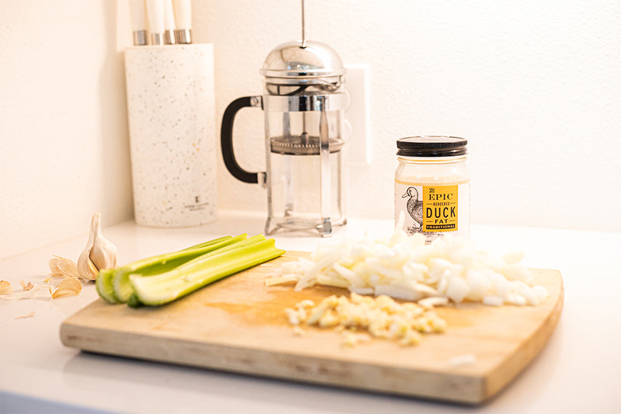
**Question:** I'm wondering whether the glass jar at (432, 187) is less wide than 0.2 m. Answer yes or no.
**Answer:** yes

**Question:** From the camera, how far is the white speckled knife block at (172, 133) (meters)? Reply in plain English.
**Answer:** The distance between the lens and the white speckled knife block at (172, 133) is 1.257 m.

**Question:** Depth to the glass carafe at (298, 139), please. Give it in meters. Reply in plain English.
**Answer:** The z-distance from the camera to the glass carafe at (298, 139) is 1.224 m.

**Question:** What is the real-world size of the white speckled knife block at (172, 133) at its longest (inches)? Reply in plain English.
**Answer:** Measured along its longest side, the white speckled knife block at (172, 133) is about 8.4 in.

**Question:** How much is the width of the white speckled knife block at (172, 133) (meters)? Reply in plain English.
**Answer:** The white speckled knife block at (172, 133) is approximately 0.100 m in width.

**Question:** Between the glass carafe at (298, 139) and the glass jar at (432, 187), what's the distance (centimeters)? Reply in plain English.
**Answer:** Measured point to point, the glass carafe at (298, 139) and the glass jar at (432, 187) are 24.9 cm apart.

